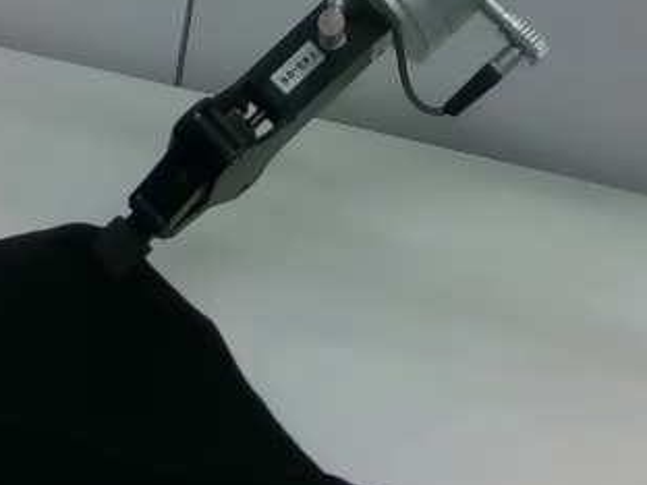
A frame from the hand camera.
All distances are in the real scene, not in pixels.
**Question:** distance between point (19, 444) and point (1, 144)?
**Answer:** 29.3 cm

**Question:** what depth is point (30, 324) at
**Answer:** 46.7 cm

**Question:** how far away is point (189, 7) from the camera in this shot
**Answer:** 82.2 cm

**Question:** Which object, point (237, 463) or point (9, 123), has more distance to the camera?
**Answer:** Point (9, 123)

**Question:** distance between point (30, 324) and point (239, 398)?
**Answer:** 8.3 cm

